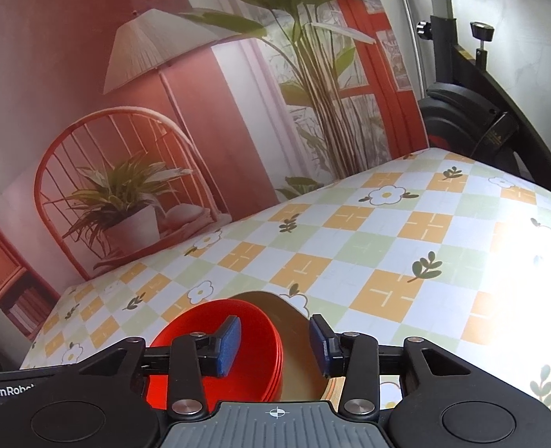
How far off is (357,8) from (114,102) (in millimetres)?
545

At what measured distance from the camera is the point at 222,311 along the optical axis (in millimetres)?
195

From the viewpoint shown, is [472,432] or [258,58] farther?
[258,58]

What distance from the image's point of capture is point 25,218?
0.52 m

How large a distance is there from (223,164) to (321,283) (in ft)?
1.29

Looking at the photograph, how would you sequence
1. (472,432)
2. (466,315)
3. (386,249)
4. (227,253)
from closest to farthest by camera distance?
(472,432) → (466,315) → (386,249) → (227,253)

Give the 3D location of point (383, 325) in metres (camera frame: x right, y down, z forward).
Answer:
(0.097, 0.088, 0.237)

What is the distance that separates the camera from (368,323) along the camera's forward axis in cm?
24.6

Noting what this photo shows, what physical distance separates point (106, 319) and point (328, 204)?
1.363 ft

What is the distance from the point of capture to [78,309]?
492 millimetres

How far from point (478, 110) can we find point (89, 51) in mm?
829

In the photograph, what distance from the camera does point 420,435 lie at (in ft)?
0.13

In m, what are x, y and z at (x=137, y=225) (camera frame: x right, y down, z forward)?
(-0.322, -0.003, 0.634)

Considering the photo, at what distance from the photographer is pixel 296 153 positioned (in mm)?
631

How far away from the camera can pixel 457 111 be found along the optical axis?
58.8 centimetres

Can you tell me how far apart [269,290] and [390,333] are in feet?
0.50

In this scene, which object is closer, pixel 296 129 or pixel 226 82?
pixel 226 82

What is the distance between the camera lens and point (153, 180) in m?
0.60

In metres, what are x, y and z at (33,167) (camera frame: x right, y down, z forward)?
(-0.534, -0.142, 0.481)

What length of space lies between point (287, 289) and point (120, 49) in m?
0.54

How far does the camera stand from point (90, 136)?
503mm

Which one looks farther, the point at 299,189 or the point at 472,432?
the point at 299,189

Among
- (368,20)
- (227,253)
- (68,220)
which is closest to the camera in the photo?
(227,253)
